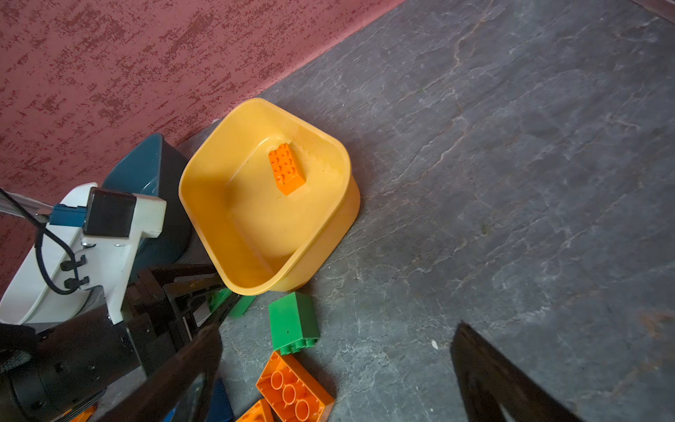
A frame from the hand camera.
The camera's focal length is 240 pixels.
From the viewpoint of this photo, the white container at [59, 309] is 15.6 inches away.
The nearer to the camera, of the orange lego at [299, 399] and the yellow tub at [270, 236], is the orange lego.
The yellow tub at [270, 236] measures 6.4 inches across.
